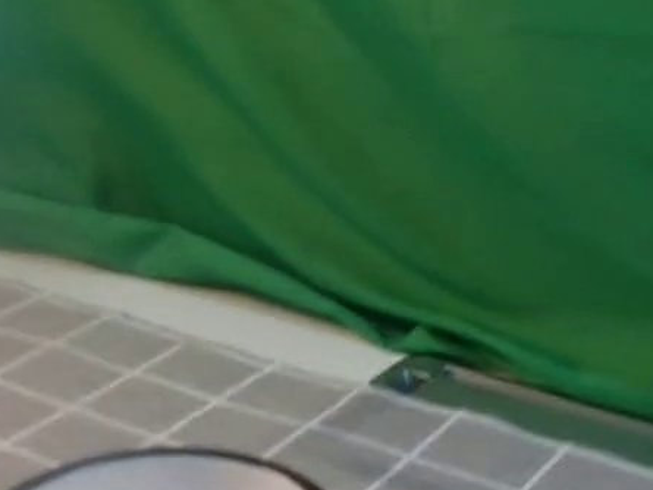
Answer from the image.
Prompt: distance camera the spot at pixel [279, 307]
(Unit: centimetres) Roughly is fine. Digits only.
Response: 64

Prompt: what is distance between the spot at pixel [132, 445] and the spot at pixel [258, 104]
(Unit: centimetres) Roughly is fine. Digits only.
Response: 18

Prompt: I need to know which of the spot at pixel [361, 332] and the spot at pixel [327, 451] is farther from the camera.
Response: spot at pixel [361, 332]

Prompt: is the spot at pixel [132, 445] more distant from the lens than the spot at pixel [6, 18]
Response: no

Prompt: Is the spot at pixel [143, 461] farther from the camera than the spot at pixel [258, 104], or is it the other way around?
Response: spot at pixel [258, 104]

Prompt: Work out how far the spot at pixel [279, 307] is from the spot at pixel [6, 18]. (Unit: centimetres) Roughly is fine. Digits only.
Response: 21

